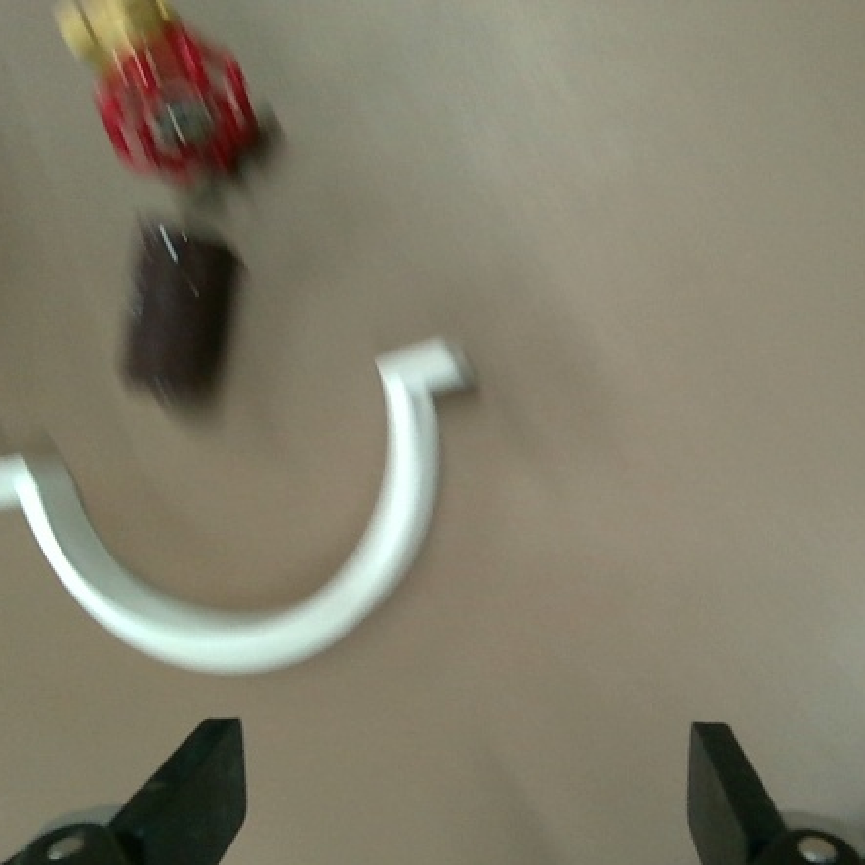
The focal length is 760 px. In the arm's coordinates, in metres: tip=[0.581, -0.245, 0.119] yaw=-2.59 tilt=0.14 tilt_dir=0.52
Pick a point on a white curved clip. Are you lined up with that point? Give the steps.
White curved clip: pixel (250, 643)
Where the gripper would land: (532, 614)
Gap right in the picture ~ -0.104 m
Gap up in the picture ~ -0.009 m
Picture right, in the arm's axes = (cos(yaw), sin(yaw)) = (cos(-2.59), sin(-2.59)) = (-0.852, -0.524)
Picture up, in the arm's axes = (-sin(yaw), cos(yaw)) = (0.524, -0.852)
Move = gap right * picture right + gap up * picture up = -0.104 * (-0.852, -0.524) + (-0.009) * (0.524, -0.852) = (0.084, 0.062) m
Goal = tip + move = (0.581, -0.245) + (0.084, 0.062) = (0.665, -0.183) m
Distance to move = sqrt(0.084**2 + 0.062**2) = 0.104 m
Lined up (within 0.02 m)? 0.104 >= 0.02, so no
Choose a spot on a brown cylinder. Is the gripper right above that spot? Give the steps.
Brown cylinder: pixel (178, 323)
Where the gripper would land: (532, 614)
Gap right in the picture ~ -0.127 m
Gap up in the picture ~ 0.110 m
Picture right, in the arm's axes = (cos(yaw), sin(yaw)) = (cos(-2.59), sin(-2.59)) = (-0.852, -0.524)
Picture up, in the arm's axes = (-sin(yaw), cos(yaw)) = (0.524, -0.852)
Move = gap right * picture right + gap up * picture up = -0.127 * (-0.852, -0.524) + 0.110 * (0.524, -0.852) = (0.166, -0.027) m
Goal = tip + move = (0.581, -0.245) + (0.166, -0.027) = (0.747, -0.272) m
Distance to move = sqrt(0.166**2 + (-0.027)**2) = 0.168 m
Lined up (within 0.02 m)? 0.168 >= 0.02, so no
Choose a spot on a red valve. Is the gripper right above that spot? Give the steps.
Red valve: pixel (178, 108)
Where the gripper would land: (532, 614)
Gap right in the picture ~ -0.112 m
Gap up in the picture ~ 0.178 m
Picture right, in the arm's axes = (cos(yaw), sin(yaw)) = (cos(-2.59), sin(-2.59)) = (-0.852, -0.524)
Picture up, in the arm's axes = (-sin(yaw), cos(yaw)) = (0.524, -0.852)
Move = gap right * picture right + gap up * picture up = -0.112 * (-0.852, -0.524) + 0.178 * (0.524, -0.852) = (0.189, -0.093) m
Goal = tip + move = (0.581, -0.245) + (0.189, -0.093) = (0.770, -0.338) m
Distance to move = sqrt(0.189**2 + (-0.093)**2) = 0.211 m
Lined up (within 0.02 m)? 0.211 >= 0.02, so no
